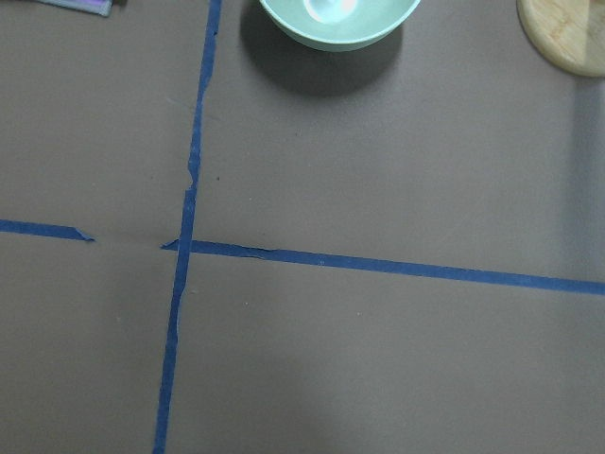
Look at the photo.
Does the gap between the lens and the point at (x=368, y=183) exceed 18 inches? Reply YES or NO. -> NO.
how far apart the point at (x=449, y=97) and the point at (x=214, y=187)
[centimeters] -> 20.9
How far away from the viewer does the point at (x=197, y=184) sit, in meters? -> 0.360
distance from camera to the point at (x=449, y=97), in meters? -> 0.365
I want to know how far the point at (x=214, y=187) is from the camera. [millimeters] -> 360
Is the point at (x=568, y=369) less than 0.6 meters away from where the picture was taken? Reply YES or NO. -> YES.
